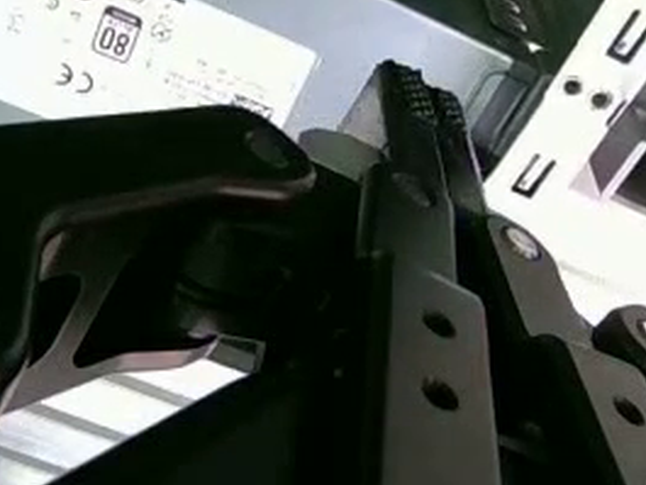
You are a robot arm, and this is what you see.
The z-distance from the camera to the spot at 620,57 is 0.195 m.
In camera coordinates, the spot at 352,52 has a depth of 0.212 m.
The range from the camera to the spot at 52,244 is 0.088 m.
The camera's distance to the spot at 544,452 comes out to 0.094 m.
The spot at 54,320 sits 0.097 m from the camera.
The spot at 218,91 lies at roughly 0.219 m from the camera.
